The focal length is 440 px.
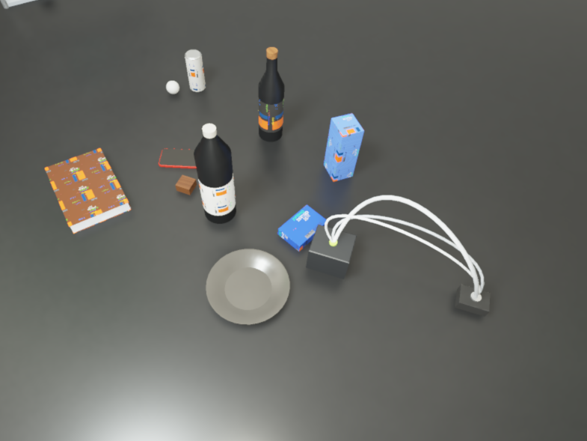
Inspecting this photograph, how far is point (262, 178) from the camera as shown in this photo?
4.269 ft

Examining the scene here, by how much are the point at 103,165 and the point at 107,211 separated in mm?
164

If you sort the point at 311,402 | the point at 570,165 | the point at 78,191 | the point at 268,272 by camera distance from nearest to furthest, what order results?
the point at 311,402 → the point at 268,272 → the point at 78,191 → the point at 570,165

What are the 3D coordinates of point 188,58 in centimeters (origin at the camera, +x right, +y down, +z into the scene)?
(-33.8, -51.8, 139.9)

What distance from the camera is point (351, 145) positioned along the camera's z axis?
1.20 m

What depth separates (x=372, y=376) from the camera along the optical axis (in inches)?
38.83

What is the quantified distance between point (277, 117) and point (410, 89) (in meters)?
0.56

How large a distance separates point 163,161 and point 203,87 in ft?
1.15

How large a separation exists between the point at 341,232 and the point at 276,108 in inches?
17.21

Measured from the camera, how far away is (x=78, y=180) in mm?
1218

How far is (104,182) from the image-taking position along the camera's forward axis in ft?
4.00

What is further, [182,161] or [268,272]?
[182,161]

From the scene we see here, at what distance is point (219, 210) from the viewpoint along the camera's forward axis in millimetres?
1150

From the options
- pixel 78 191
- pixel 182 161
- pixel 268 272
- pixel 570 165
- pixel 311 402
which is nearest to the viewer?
pixel 311 402

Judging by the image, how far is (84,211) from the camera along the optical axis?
1158 mm

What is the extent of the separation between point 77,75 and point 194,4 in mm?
601

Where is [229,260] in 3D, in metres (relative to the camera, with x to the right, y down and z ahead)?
(-0.163, 0.101, 1.118)

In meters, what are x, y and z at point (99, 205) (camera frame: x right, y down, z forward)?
(-0.523, -0.040, 1.172)

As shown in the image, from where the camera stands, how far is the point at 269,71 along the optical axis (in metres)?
1.20

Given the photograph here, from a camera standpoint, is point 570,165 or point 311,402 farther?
point 570,165

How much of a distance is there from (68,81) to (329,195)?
995mm

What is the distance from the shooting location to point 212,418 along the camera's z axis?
0.92 m
